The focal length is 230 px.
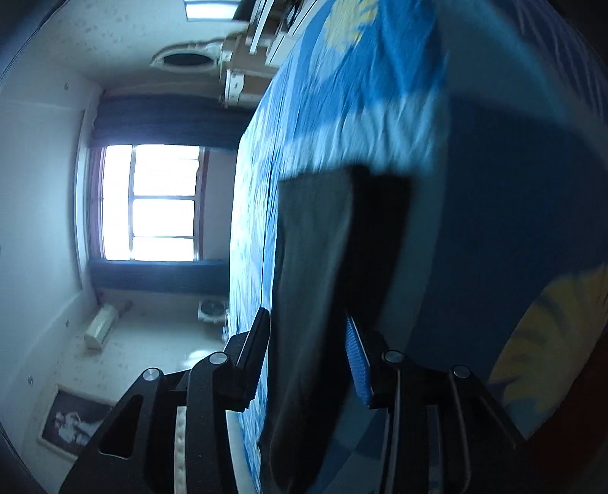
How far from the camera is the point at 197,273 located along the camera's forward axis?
2965mm

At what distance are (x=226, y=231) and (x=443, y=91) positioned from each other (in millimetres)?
3257

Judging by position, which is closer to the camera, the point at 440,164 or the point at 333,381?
the point at 440,164

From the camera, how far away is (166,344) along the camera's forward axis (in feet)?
7.21

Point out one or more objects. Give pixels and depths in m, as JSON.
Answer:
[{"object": "pants", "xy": [323, 247], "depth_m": 0.157}]

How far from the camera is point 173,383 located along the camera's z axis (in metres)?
0.07

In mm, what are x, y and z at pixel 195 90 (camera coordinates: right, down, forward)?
(-1512, -2205, 2298)

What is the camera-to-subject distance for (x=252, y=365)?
81mm

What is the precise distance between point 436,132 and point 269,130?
384mm

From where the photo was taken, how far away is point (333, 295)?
0.14 meters

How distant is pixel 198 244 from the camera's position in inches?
120.55

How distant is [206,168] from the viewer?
279.6 cm

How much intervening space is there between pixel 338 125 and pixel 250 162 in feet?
1.81

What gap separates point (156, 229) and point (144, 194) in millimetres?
557

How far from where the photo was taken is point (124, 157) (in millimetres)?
2420

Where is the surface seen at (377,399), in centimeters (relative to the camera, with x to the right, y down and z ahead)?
(2.2, 4.7, 6.4)

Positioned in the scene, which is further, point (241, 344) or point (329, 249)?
point (329, 249)

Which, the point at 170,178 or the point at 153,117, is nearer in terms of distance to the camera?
the point at 153,117
